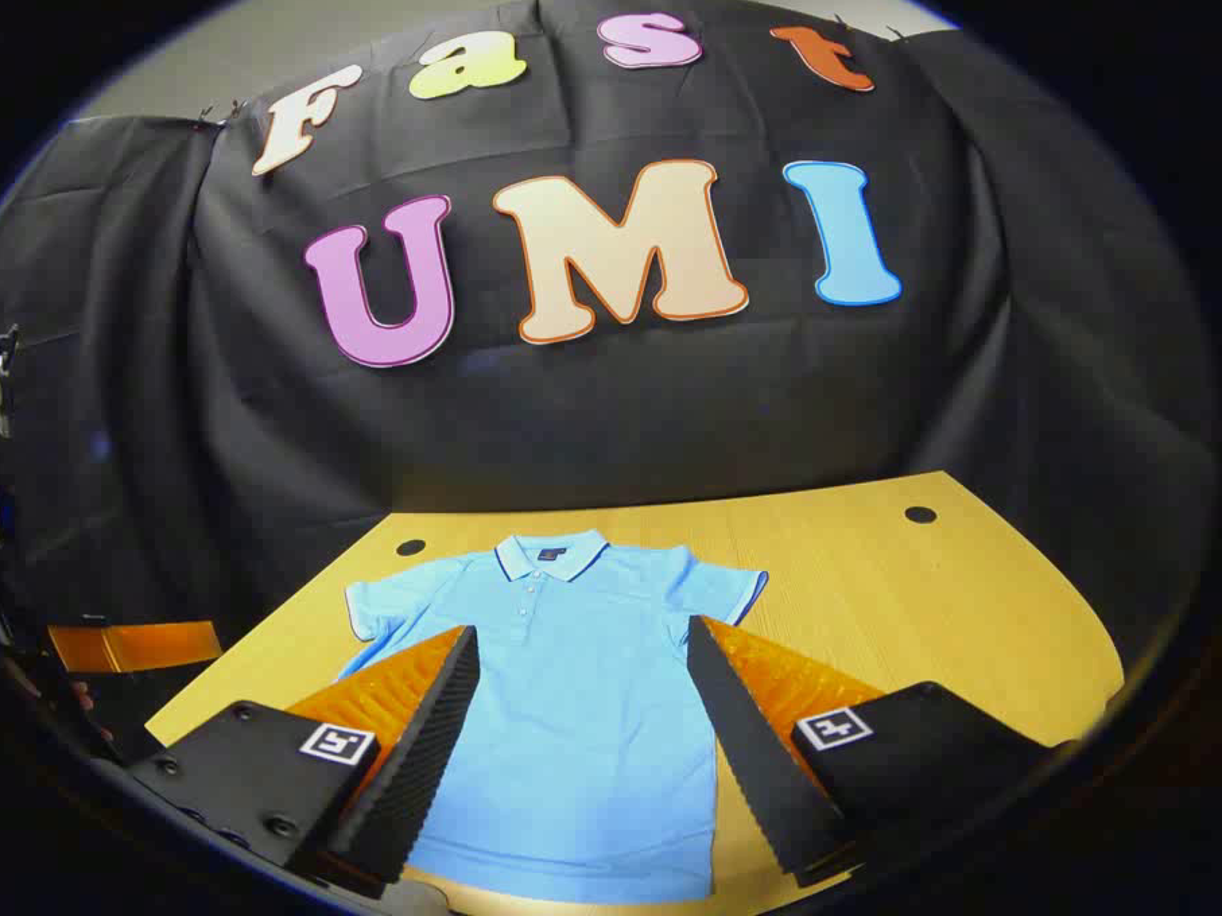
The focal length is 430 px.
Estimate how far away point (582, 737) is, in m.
0.296
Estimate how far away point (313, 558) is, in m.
0.771
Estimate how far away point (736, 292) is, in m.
0.595
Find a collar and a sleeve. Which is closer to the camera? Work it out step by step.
Collar: at (584, 543), depth ≈ 64.4 cm
Sleeve: at (387, 601), depth ≈ 52.8 cm
Depths: 52.8 < 64.4
Closer to the camera: sleeve
